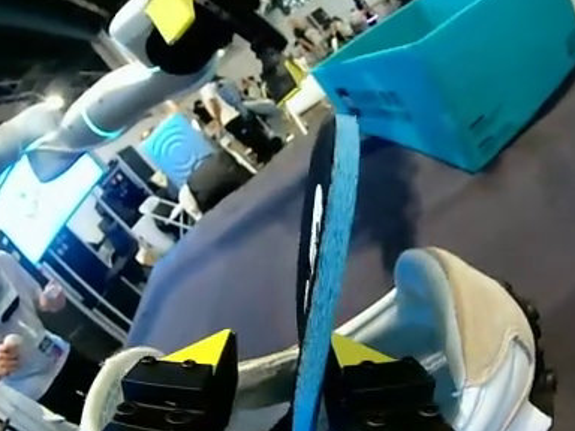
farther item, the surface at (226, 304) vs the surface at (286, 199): surface at (286, 199)
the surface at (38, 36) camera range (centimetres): 387.2
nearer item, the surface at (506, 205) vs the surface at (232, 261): surface at (506, 205)
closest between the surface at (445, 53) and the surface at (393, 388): surface at (393, 388)
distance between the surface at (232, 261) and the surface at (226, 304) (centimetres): 10.6
